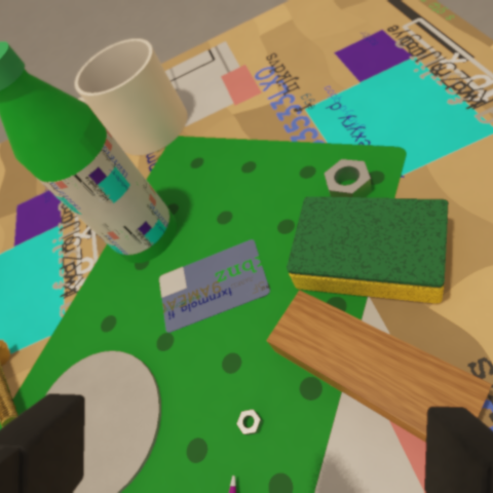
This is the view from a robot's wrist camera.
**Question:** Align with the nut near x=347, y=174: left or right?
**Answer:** From the hand's current position, the nut near x=347, y=174 is to the right.

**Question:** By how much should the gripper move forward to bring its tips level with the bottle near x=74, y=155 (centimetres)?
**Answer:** Only counting the approach direction, the bottle near x=74, y=155 is forward of the fingertip plane by 17.7cm.

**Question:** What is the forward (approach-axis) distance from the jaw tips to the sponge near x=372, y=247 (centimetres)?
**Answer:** In the pointing direction, the distance still to close between the jaws and the sponge near x=372, y=247 is 18.1cm.

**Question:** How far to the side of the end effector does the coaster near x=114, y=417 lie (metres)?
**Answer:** The lateral move that lines the hand up with the coaster near x=114, y=417 is 0.101m left.

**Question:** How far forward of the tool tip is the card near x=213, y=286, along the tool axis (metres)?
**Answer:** Along where the gripper points, the separation between its tips and the card near x=213, y=286 is 0.236m.

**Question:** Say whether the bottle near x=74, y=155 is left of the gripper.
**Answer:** yep

